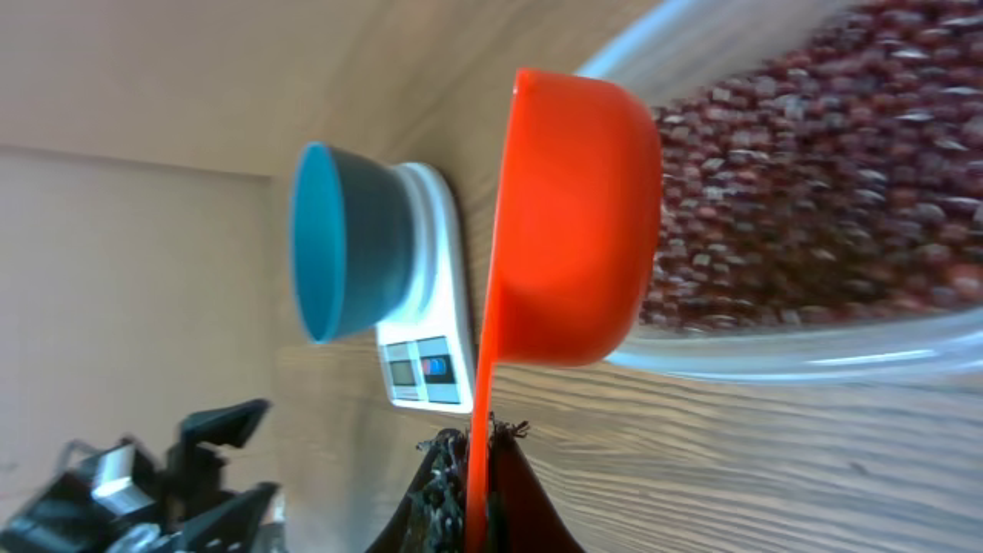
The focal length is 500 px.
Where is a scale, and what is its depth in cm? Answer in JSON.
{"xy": [424, 331], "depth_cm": 42.5}
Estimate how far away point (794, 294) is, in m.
0.154
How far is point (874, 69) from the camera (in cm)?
14.5
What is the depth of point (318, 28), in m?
0.593
